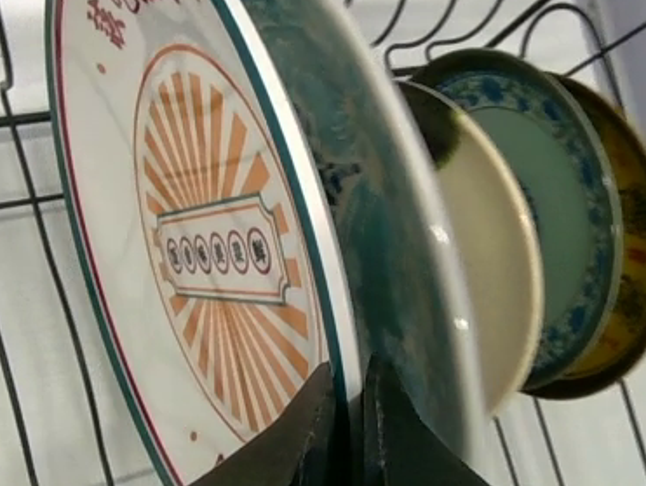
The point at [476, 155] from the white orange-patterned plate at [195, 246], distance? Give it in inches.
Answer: 4.0
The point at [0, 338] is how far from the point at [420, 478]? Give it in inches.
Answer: 10.5
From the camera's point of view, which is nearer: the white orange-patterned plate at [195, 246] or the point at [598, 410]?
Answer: white orange-patterned plate at [195, 246]
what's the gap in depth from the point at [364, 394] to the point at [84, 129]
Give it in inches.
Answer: 5.1
